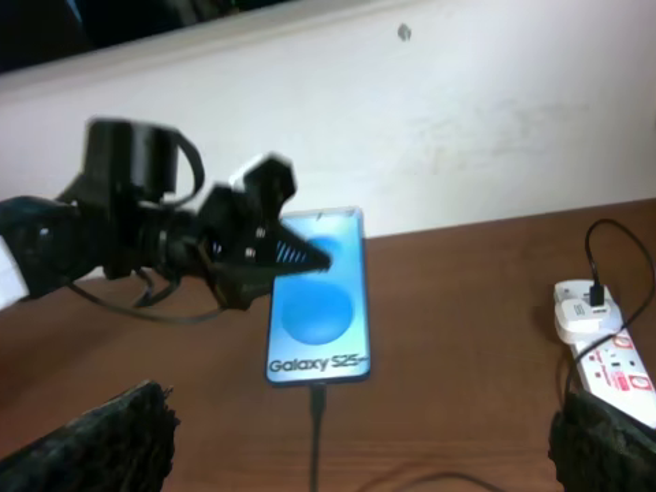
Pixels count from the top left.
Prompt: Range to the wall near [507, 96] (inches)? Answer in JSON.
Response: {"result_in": 24.1}

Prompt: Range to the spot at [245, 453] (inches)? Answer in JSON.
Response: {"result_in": 21.5}

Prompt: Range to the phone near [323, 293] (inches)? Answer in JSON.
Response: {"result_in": 13.3}

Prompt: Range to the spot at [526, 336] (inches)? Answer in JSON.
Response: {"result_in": 21.8}

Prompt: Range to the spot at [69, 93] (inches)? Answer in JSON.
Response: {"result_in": 27.7}

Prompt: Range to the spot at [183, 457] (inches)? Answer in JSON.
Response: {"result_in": 22.3}

